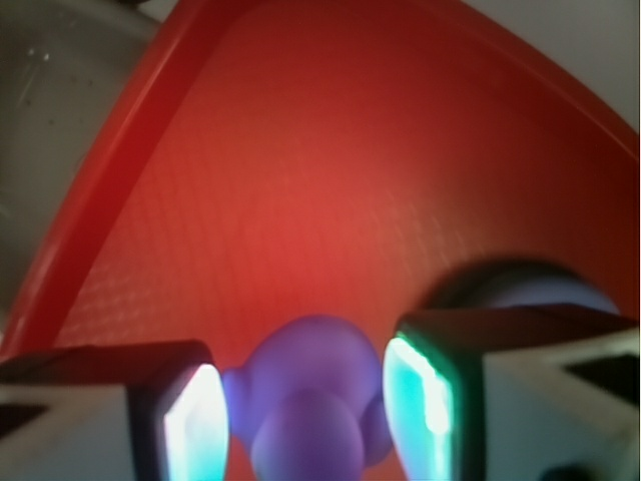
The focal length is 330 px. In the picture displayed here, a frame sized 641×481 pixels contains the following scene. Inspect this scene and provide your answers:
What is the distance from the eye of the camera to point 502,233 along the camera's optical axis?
0.463ft

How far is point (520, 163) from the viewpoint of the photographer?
0.14 metres

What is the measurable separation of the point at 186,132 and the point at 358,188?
81 mm

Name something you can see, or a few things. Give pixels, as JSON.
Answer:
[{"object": "tray", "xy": [331, 190]}, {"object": "duck", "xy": [305, 400]}]

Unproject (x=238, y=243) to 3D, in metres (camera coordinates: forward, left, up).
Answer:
(0.147, 0.029, 0.001)

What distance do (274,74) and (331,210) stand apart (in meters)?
0.07

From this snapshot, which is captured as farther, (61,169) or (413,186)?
(61,169)

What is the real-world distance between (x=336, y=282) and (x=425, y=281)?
0.04 m

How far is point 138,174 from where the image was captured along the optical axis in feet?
0.49

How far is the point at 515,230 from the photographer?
141 mm

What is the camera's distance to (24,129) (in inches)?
8.87

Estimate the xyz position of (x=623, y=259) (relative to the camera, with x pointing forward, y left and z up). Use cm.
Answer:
(13.9, -14.8, -0.6)

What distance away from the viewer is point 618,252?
5.49 inches

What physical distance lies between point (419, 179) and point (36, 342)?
7.52 inches

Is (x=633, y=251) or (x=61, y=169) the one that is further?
(x=61, y=169)

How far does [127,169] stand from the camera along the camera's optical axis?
0.14 meters

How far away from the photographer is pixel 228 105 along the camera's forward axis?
0.15m
